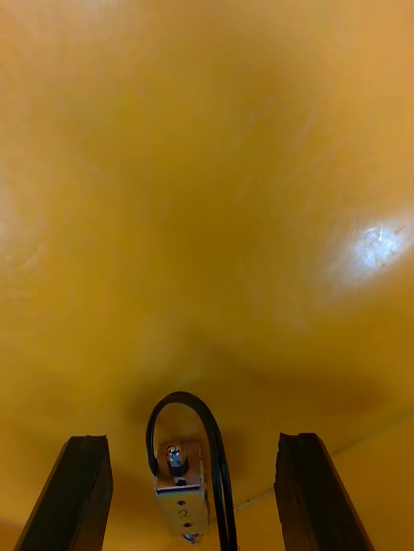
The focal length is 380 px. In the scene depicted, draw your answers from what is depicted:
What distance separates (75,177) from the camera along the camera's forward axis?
0.073 m

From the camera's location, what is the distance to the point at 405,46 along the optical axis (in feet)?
0.219

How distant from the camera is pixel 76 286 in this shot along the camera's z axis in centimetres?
8.6

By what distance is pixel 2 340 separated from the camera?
0.092 m

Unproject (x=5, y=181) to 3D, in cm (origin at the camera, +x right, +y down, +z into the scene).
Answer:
(-4.0, -1.8, 7.2)

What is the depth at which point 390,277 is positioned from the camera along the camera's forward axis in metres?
0.094

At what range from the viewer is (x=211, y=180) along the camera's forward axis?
7.6cm

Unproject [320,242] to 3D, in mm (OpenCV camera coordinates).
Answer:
(26, -8, 87)

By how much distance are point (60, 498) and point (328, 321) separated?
7.6cm

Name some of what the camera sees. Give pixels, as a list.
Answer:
- black cable (215, 451)

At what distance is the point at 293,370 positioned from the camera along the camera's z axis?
10.8 centimetres

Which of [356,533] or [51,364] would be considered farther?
[51,364]

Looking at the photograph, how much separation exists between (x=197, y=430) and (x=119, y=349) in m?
0.040

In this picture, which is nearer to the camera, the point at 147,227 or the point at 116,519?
the point at 147,227

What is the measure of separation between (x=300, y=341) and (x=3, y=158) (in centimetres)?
8.2

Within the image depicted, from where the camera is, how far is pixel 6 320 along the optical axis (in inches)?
3.51

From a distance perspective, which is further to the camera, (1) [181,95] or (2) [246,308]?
(2) [246,308]
